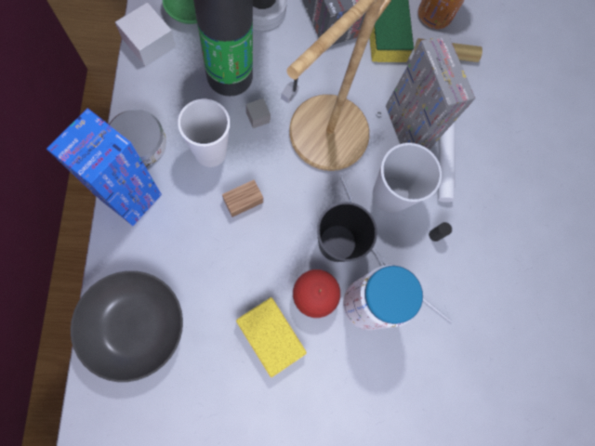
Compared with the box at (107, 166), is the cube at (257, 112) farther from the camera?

yes

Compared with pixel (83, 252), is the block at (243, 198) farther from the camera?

no

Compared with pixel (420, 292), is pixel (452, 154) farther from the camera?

yes

